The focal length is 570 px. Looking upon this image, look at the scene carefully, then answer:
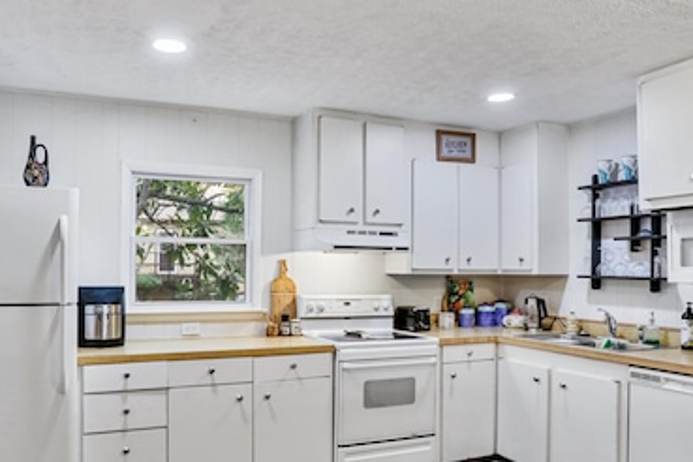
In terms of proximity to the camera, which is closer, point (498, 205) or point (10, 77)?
point (10, 77)

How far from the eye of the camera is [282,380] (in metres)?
3.33

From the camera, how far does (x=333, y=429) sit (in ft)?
11.3

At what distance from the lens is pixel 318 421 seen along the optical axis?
3.41 metres

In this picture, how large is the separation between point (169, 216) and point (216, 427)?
4.88ft

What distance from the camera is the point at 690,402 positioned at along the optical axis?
9.34 ft

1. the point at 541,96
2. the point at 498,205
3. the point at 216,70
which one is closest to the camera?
the point at 216,70

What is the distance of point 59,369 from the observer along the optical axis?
2.57 m

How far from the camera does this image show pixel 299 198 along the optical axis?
161 inches

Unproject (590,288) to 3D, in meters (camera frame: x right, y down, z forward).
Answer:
(1.73, 0.42, 4.27)

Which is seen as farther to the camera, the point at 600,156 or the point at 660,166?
the point at 600,156

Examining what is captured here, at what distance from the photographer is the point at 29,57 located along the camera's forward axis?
2.85 m

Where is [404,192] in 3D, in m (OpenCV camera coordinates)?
(0.40, -0.27, 4.24)

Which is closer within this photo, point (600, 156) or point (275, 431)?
point (275, 431)

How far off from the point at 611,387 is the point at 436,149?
206 centimetres

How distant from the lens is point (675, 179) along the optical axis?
10.4 feet

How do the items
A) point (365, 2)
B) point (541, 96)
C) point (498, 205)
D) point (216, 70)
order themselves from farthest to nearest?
1. point (498, 205)
2. point (541, 96)
3. point (216, 70)
4. point (365, 2)

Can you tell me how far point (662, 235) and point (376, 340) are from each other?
1867mm

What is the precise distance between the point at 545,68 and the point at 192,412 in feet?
8.76

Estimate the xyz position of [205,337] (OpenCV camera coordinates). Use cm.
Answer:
(-95, 71, 372)

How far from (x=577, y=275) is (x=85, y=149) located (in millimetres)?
3541

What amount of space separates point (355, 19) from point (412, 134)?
1835 millimetres

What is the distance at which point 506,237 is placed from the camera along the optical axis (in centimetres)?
453
